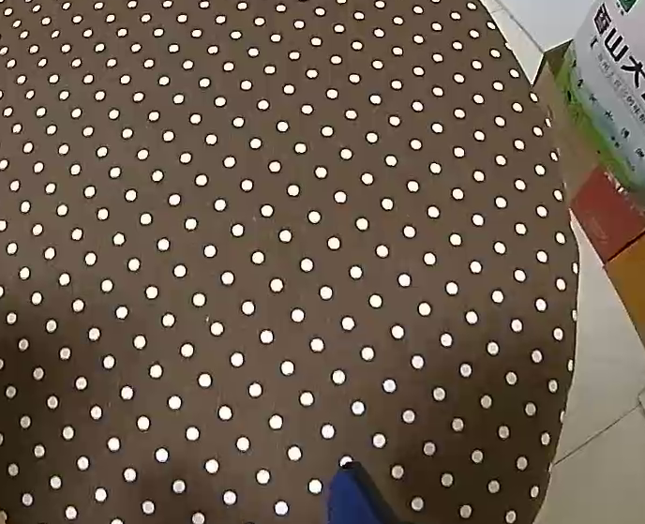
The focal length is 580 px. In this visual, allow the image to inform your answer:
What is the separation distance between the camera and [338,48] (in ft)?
0.63

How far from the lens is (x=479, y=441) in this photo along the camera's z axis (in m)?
0.15

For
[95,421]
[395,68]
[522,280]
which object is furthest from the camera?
[395,68]

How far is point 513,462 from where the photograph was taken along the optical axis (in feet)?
0.50

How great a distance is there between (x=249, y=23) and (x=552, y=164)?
116 millimetres

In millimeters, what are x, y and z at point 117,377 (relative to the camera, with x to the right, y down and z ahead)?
(-56, 32, 151)

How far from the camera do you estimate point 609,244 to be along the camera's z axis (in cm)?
89.1

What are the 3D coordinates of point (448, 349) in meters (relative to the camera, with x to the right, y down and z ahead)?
(0.036, 0.023, 0.159)

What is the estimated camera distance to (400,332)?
0.16 meters

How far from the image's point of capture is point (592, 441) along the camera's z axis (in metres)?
0.83

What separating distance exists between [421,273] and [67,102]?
132 mm

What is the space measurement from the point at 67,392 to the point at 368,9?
168mm

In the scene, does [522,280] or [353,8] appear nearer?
[522,280]

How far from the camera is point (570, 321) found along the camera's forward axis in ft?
0.55

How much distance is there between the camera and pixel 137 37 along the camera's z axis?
19.5 cm

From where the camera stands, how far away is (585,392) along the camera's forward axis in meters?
0.85

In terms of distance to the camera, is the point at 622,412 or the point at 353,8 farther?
the point at 622,412

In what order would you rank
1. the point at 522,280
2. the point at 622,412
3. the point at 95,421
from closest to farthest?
the point at 95,421 < the point at 522,280 < the point at 622,412

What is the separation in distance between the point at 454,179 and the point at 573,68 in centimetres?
76.4

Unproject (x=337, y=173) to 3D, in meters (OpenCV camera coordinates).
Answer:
(0.005, -0.027, 0.175)

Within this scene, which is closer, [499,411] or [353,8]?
[499,411]

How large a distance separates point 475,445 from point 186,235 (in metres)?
0.10

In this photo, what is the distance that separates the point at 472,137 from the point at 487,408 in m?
0.08
